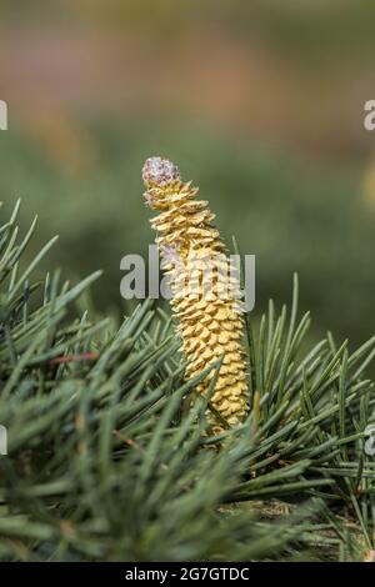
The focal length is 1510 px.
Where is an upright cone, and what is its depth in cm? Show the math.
Location: (200, 287)
Edges: (160, 157), (238, 422)
Size in pixels = √((238 − 160)² + (422 − 157)²) = 276 px
True size ≈ 5.0 cm
Distance = focal length × true size / size in pixels = 1510 × 5.0 / 276 = 27.4 cm
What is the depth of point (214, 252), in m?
0.275
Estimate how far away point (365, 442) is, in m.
0.267
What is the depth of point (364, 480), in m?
0.263
